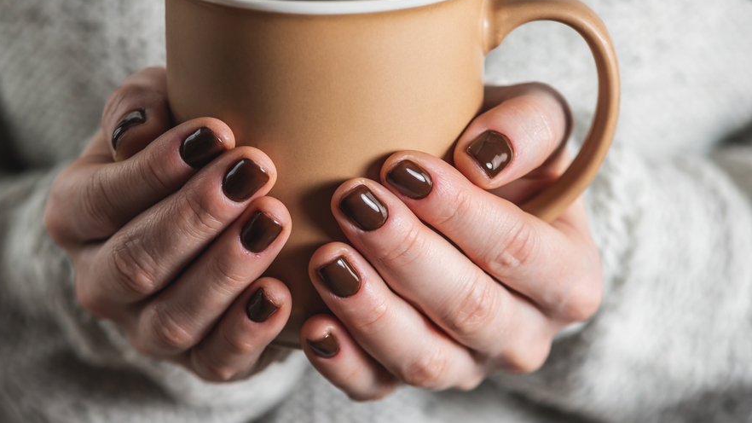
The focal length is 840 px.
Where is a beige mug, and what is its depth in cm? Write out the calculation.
Position in the image: (355, 67)
Edge pixels: (167, 57), (617, 84)
Span in pixels = sqrt((617 - 167)^2 + (84 - 57)^2) = 451 px
Physical span ≈ 11.3 cm
Distance = focal length * physical span / span in pixels = 840 * 11.3 / 451 = 21.0 cm
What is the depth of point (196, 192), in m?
0.22
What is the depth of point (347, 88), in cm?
20.2
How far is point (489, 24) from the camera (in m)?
0.22
